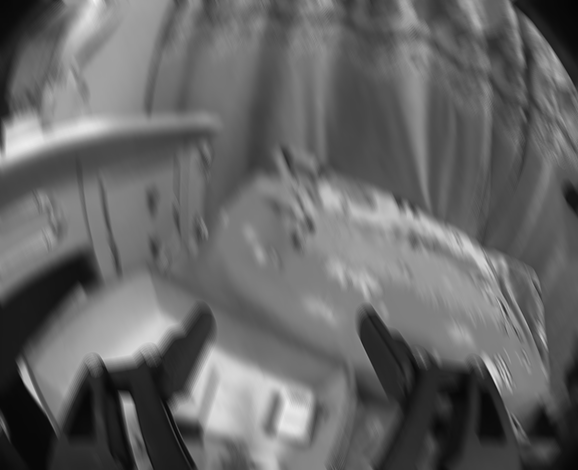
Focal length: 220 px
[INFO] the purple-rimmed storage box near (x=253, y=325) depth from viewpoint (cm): 23.4
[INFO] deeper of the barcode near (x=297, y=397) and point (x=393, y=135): point (x=393, y=135)
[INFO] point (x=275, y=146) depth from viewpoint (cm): 64.3
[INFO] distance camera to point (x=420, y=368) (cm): 6.3
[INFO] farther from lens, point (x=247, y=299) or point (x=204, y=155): point (x=204, y=155)
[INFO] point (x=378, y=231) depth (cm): 58.1
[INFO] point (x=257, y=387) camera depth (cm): 22.8
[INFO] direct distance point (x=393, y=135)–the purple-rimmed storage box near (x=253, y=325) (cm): 65.7
